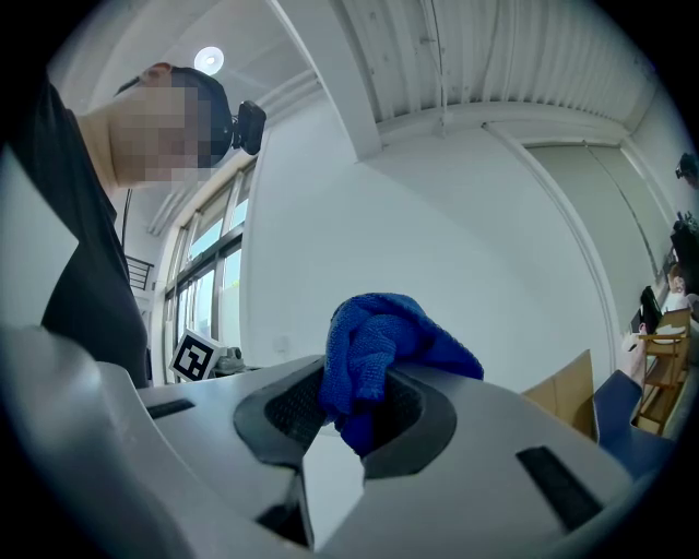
From where the camera stands, is the surface at <256, 296> or the surface at <201, 310> closer?
(A) the surface at <256, 296>
(B) the surface at <201, 310>
A
distance from the surface at <470, 202> to the surface at <256, 296>?
(A) 81 cm
(B) 469 cm
(C) 146 cm
(D) 261 cm
C
Please estimate how far the surface at <201, 310> lies from the surface at <238, 189>.
(A) 319 cm
(B) 205 cm
(C) 132 cm
B
